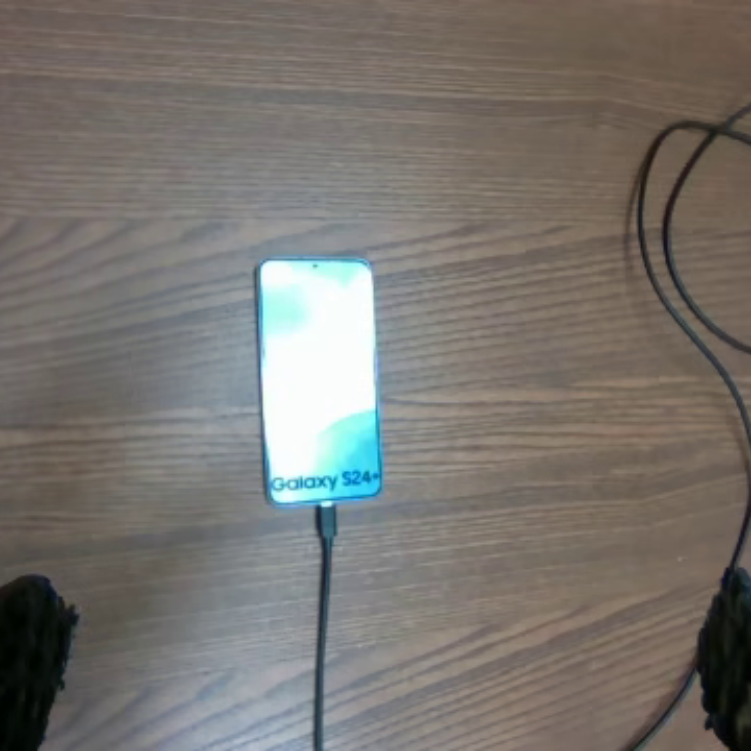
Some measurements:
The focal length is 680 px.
Relative to the end effector, the smartphone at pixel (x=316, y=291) falls on the left.
Ignoring sideways offset, the smartphone is ahead of the fingertips along the gripper's pointing direction by 35.5 centimeters.
